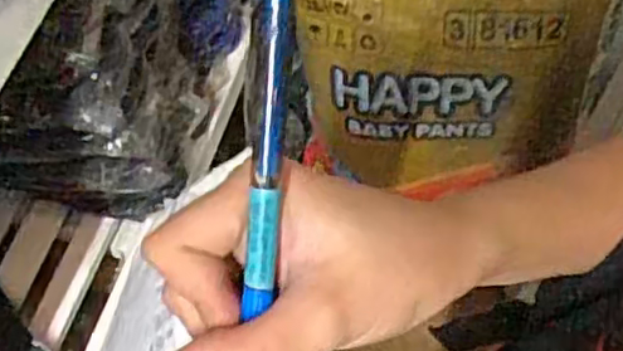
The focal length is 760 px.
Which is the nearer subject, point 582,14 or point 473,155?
point 582,14

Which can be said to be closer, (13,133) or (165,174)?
(13,133)

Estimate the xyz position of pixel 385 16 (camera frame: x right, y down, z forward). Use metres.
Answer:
(0.098, -0.209, 1.005)

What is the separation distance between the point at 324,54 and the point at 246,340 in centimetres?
87.7

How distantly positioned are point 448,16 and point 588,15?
0.177 meters

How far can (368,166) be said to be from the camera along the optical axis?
117.3 cm

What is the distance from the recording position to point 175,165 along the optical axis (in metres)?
0.912

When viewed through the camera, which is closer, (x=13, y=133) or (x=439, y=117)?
(x=13, y=133)

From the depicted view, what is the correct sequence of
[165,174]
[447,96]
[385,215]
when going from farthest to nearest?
[447,96]
[165,174]
[385,215]

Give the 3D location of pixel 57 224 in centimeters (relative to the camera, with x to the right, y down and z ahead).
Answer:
(-30.4, 5.9, 91.8)

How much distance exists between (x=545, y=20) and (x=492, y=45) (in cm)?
7.4

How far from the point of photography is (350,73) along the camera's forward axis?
107.5 centimetres

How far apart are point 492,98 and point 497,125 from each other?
4.7 cm

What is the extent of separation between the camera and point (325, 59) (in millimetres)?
1071

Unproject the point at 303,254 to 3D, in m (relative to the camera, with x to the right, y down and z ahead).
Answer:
(-0.002, 0.024, 0.232)

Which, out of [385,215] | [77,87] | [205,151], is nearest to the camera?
[385,215]

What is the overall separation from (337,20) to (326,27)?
20mm

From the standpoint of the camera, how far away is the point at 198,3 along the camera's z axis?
90.0cm

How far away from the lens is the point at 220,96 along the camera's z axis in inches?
38.75

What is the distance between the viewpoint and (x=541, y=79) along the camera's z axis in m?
1.042

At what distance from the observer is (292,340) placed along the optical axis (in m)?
0.219

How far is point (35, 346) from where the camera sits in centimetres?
80.0

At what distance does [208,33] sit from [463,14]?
332mm
